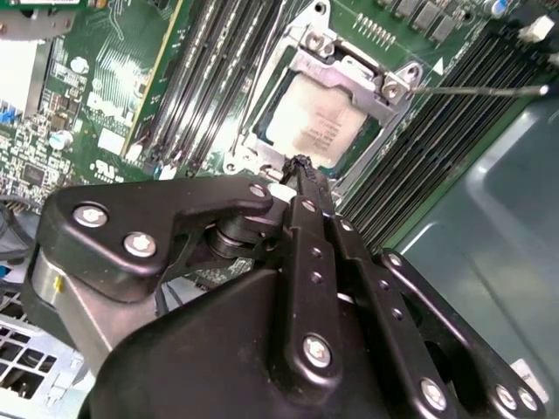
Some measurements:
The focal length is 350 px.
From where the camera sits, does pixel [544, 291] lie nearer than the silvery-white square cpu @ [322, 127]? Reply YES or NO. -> YES.
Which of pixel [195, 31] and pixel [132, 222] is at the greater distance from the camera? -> Pixel [195, 31].
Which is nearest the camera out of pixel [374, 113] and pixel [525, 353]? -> Pixel [525, 353].
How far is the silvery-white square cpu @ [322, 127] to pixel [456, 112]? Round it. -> 0.07 m.
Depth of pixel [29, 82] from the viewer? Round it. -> 0.17 m.
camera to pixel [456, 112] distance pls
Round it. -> 0.18 m.
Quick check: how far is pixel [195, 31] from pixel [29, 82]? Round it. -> 0.09 m.
